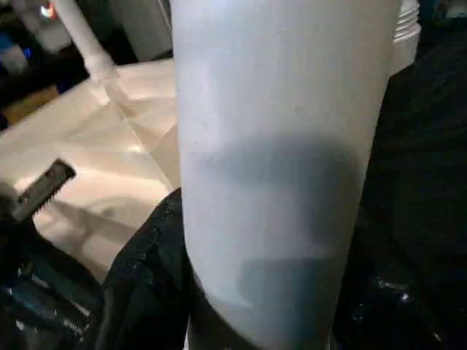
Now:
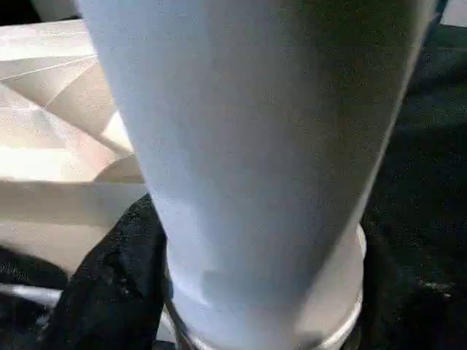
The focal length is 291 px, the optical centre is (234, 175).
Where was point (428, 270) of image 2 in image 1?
on the gripper
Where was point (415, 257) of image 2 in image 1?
on the gripper
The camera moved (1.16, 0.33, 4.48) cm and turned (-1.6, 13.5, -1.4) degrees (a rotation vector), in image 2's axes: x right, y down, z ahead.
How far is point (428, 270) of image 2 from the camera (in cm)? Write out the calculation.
In image 1: it moves with the camera, so can't triangulate
Estimated depth ≈ 6.3 cm
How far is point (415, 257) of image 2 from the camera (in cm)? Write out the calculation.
In image 1: it moves with the camera, so can't triangulate
Estimated depth ≈ 6.7 cm
